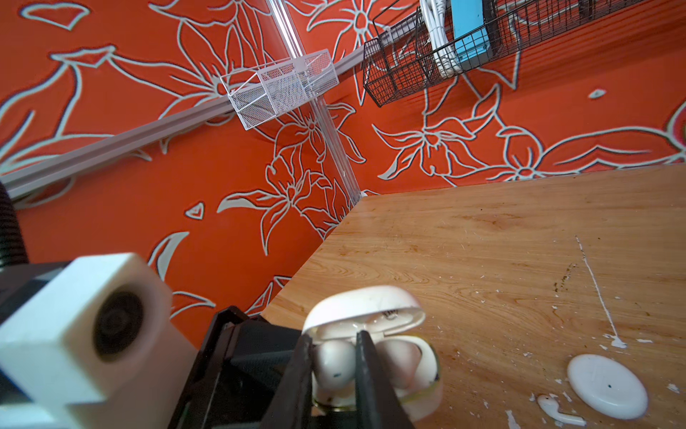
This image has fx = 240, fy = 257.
measured depth of the spot at pixel (400, 138):
0.714 metres
depth of the spot at pixel (458, 185):
0.682 metres
the spot at pixel (149, 222) range from camera:
0.474 metres
camera depth of the spot at pixel (558, 118):
0.494 metres
the spot at pixel (145, 380) z-depth:
0.096 metres
camera depth of the spot at pixel (220, 34):
0.595 metres
depth of the spot at pixel (580, 202):
0.428 metres
